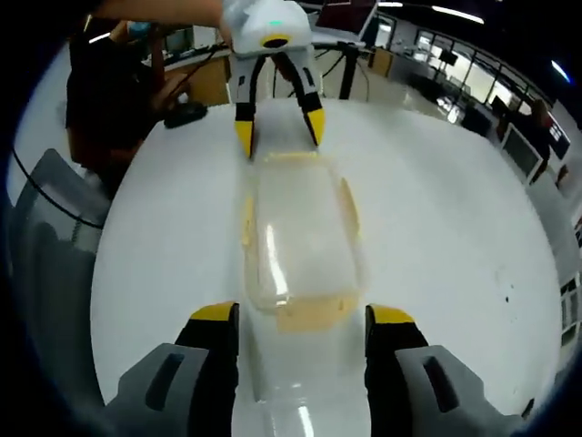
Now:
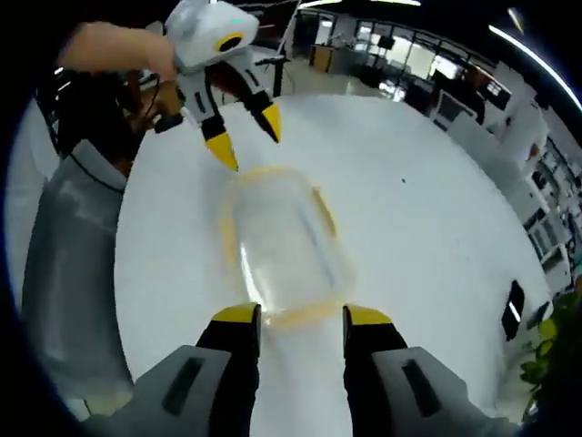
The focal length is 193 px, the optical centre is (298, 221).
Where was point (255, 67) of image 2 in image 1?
moved
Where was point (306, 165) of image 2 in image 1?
[407, 276]
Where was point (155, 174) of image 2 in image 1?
[135, 220]
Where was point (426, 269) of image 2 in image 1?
out of view
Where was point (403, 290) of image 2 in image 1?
out of view
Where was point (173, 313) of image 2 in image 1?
out of view
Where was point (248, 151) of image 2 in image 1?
[302, 217]
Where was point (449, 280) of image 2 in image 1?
out of view
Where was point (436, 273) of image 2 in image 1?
out of view
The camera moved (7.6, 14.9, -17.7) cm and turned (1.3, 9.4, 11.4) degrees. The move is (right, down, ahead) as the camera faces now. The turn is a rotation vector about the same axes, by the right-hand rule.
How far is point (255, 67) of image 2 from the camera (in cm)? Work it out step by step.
Match in image 1: it moved, so can't triangulate
Depth ~ 16.9 cm
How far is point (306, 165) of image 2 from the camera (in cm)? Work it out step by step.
Match in image 1: (407, 276)
Lens distortion: too large to triangulate
Depth ~ 36.2 cm
